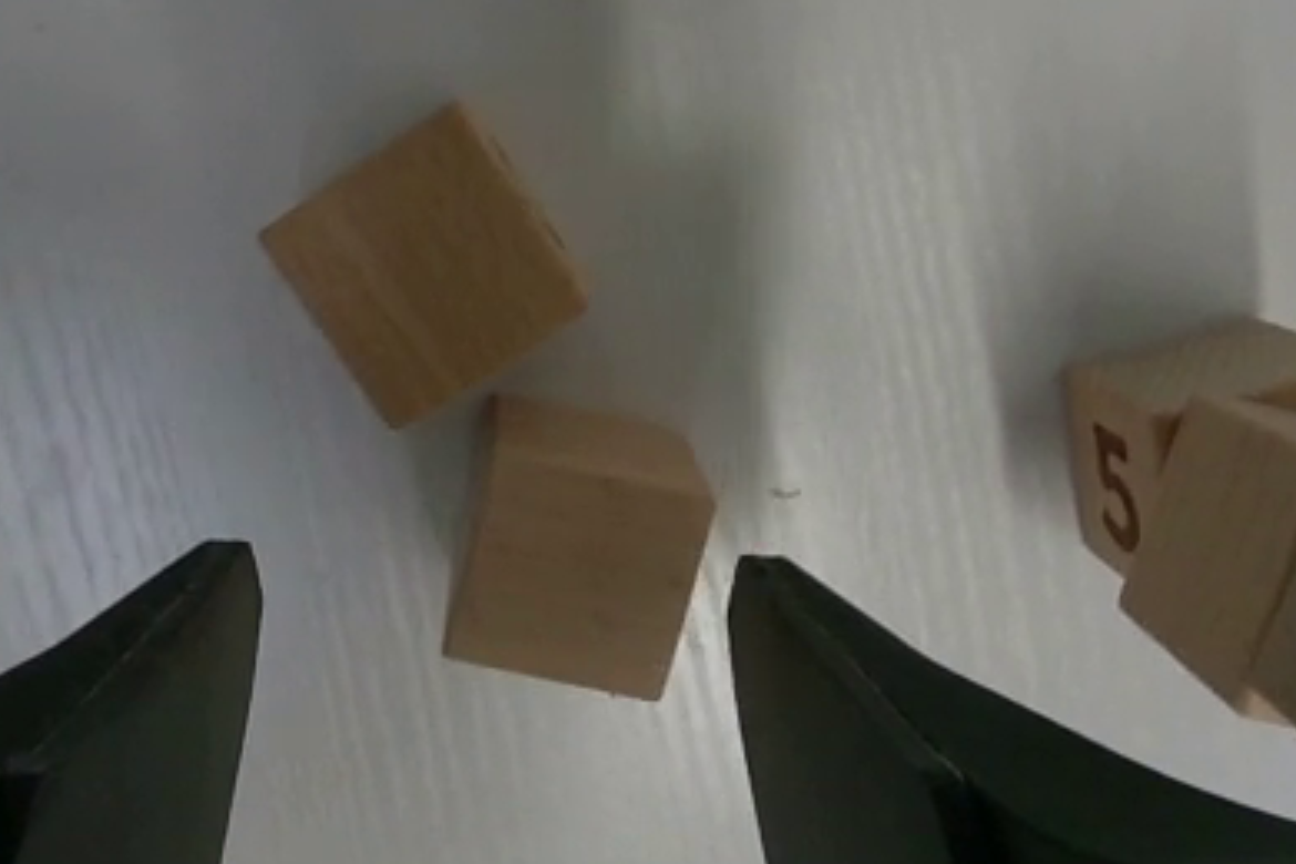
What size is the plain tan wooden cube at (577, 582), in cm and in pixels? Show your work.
Physical size ≈ 3.7 cm
Edges: (558, 678), (612, 417)
Size in pixels = sqrt((612 - 558)^2 + (678 - 417)^2) = 267 px
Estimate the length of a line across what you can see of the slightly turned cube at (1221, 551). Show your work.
Physical size ≈ 3.0 cm
Edges: (1181, 658), (1275, 409)
Size in pixels = sqrt((1275 - 1181)^2 + (658 - 409)^2) = 266 px
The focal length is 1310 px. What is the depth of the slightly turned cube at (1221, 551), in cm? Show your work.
Depth = focal length * physical size / size in pixels = 1310 * 3.0 / 266 = 14.8 cm
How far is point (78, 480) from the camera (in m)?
0.194
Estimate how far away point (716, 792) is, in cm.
20.5
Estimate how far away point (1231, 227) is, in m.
0.184
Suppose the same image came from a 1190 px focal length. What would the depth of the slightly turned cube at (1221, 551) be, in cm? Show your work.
Depth = focal length * physical size / size in pixels = 1190 * 3.0 / 266 = 13.4 cm
